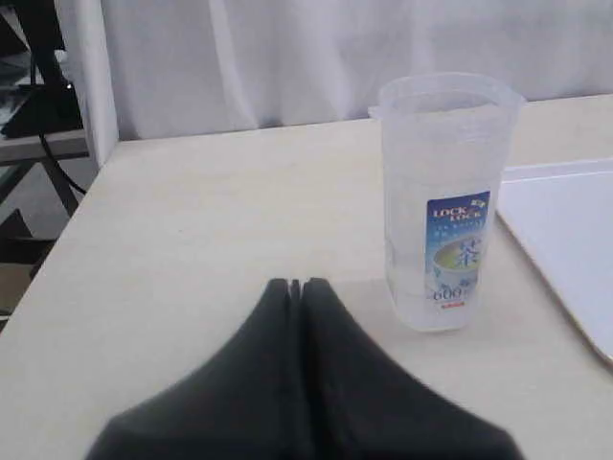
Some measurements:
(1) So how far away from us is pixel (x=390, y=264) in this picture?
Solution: About 34.0 cm.
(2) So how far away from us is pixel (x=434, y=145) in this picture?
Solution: About 26.2 cm.
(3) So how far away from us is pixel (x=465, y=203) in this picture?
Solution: About 28.7 cm.
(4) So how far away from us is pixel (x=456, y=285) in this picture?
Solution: About 32.3 cm.
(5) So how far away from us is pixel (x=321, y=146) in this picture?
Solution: About 61.7 cm.
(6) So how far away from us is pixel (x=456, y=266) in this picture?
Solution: About 31.4 cm.
